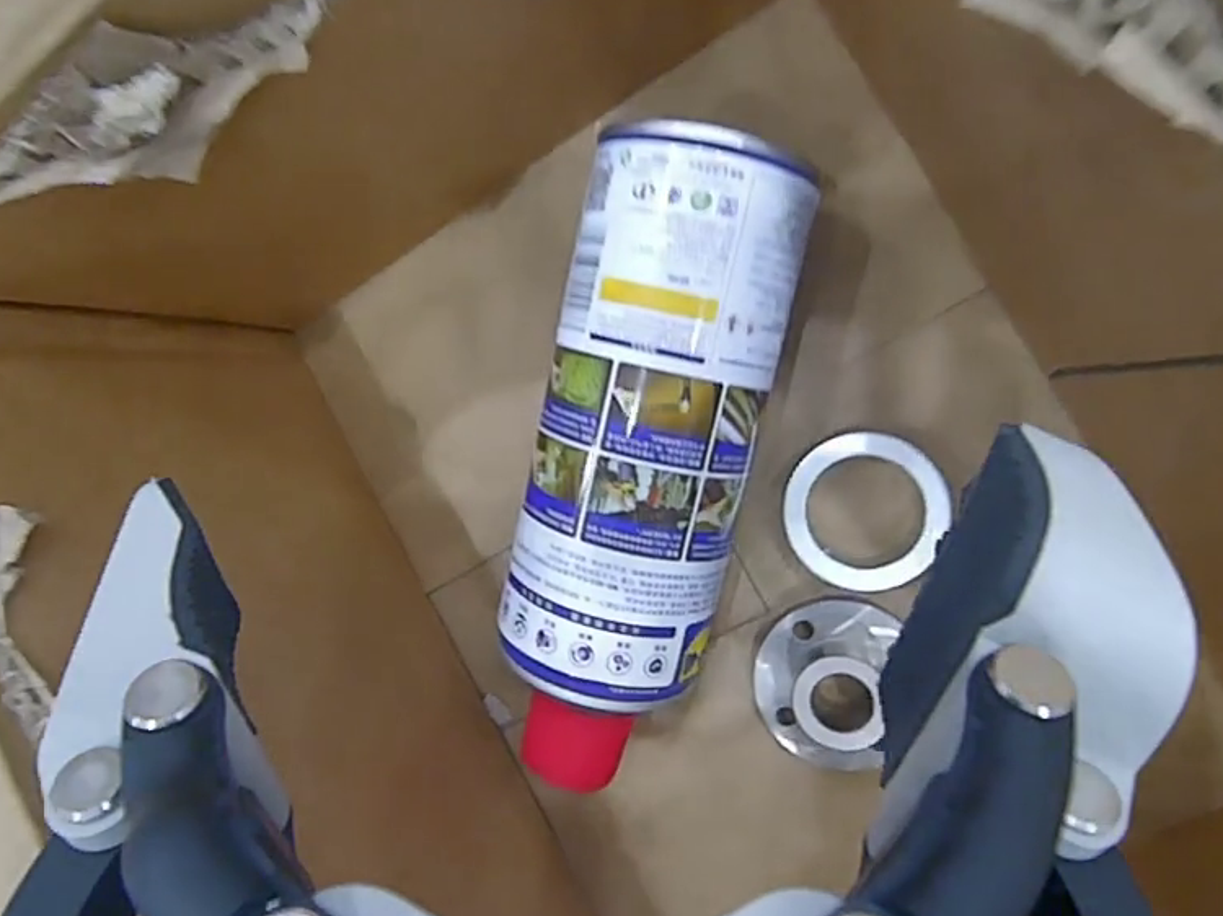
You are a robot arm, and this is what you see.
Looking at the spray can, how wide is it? Approximately 0.06 meters.
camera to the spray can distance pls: Estimated at 0.21 meters.
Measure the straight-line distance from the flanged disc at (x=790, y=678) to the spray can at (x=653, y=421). Best guess: 0.11 meters.
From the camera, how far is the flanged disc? I'd say 0.26 meters.
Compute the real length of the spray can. Estimated 0.20 meters.
